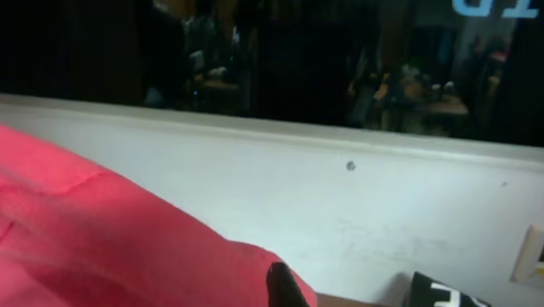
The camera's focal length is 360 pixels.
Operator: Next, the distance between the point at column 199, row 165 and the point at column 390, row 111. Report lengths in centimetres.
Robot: I'd say 41.8 cm.
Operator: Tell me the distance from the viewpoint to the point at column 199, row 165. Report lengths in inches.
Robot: I'd say 31.5 in.
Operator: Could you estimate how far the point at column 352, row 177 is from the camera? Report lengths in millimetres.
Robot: Estimated at 728 mm.
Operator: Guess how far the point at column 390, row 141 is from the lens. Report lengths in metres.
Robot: Roughly 0.708 m.
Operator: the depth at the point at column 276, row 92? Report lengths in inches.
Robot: Close to 29.8 in.
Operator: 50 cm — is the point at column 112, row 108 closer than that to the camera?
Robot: No
